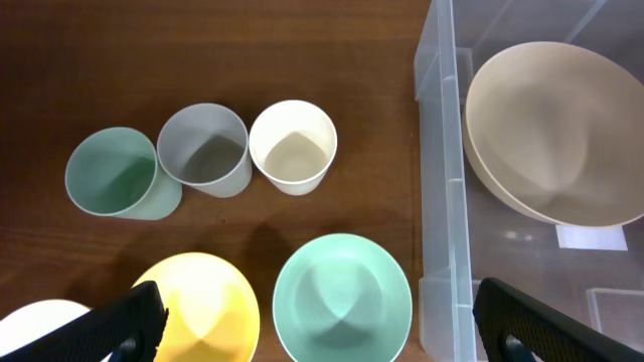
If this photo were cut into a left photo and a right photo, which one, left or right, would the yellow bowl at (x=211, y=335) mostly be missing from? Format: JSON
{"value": "right"}
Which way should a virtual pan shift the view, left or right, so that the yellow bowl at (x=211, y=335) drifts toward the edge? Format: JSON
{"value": "right"}
